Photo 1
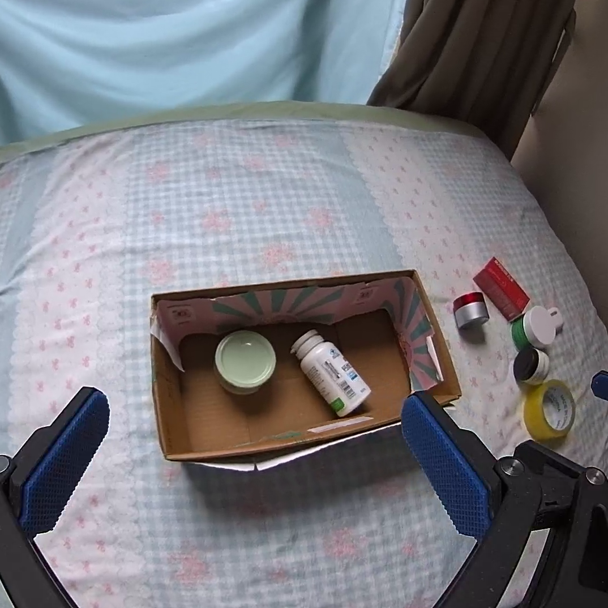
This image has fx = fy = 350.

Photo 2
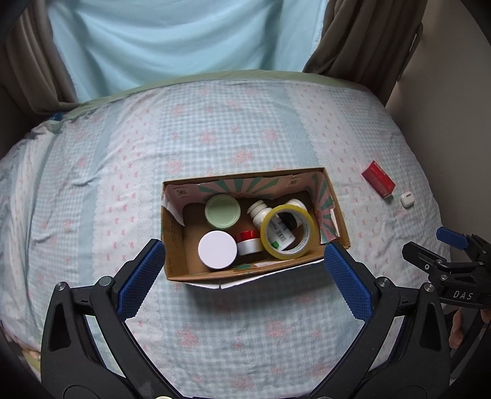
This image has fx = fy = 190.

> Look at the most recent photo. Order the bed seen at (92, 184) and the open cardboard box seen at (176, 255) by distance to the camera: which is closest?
The open cardboard box
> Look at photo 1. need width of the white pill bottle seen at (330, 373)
About 4.9cm
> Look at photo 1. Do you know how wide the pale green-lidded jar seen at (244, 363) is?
About 7.0cm
